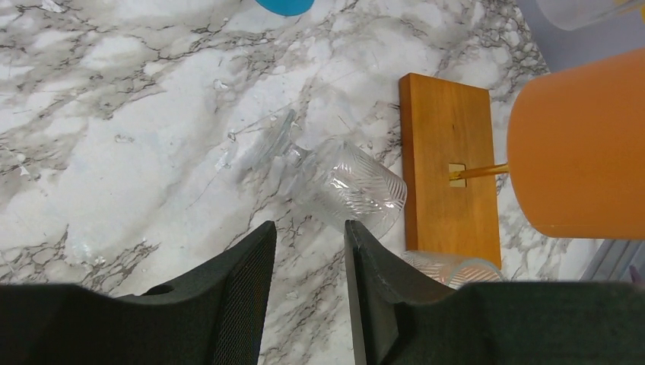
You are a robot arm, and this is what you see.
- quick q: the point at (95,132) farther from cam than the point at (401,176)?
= Nope
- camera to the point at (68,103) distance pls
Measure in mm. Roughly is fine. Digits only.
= 230
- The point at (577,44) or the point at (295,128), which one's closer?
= point at (295,128)
